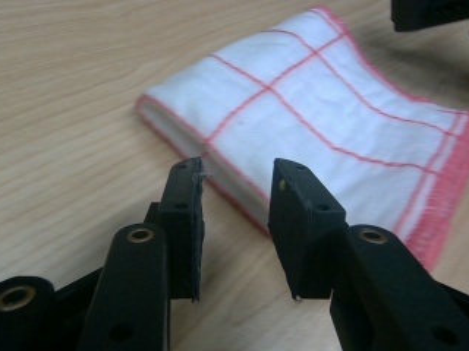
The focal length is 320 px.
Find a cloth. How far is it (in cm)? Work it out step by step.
Location: (286, 98)
Opposite edges: (206, 57), (448, 224)
Size in pixels = √((448 − 206)² + (224 − 57)²) = 294 px
True size ≈ 13.3 cm
Distance from the camera = focal length × true size / size in pixels = 320 × 13.3 / 294 = 14.5 cm
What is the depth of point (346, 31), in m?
0.197
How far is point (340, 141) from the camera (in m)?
0.152
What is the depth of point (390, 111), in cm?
17.1
